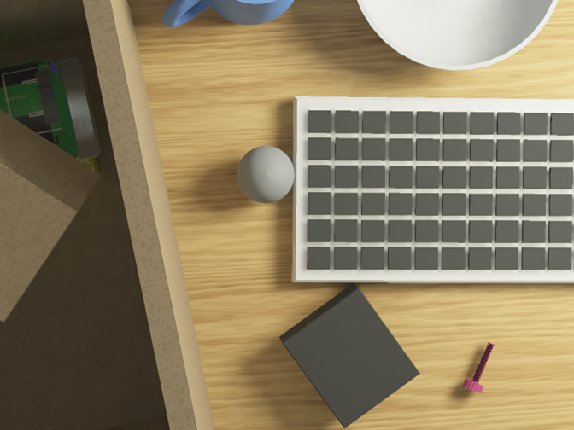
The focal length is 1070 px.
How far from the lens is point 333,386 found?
73.3cm

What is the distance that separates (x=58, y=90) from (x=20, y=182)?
102mm

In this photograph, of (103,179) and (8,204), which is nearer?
(8,204)

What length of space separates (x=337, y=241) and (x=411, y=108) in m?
0.106

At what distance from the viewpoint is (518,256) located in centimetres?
75.4

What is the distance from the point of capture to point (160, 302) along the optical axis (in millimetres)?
534

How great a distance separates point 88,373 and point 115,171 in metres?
0.143

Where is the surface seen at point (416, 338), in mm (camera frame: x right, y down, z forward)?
(93, 89, 768)

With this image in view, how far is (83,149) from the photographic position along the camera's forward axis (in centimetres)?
65.3

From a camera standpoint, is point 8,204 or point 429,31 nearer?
point 8,204

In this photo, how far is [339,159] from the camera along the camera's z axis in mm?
742

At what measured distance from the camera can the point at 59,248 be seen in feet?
2.441

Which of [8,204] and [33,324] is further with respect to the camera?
[33,324]

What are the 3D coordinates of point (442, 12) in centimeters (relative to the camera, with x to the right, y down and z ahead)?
(11.0, -14.3, 75.7)

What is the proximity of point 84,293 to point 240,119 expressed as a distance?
0.164m

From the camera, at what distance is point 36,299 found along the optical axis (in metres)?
0.744

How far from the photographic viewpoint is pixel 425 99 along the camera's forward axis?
0.749 meters
